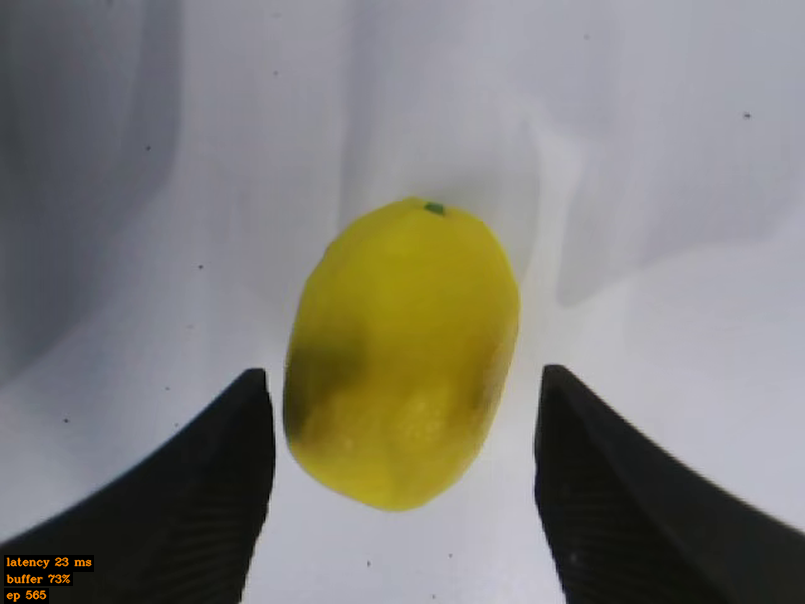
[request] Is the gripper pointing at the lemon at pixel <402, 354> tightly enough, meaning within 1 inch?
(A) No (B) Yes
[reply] (B) Yes
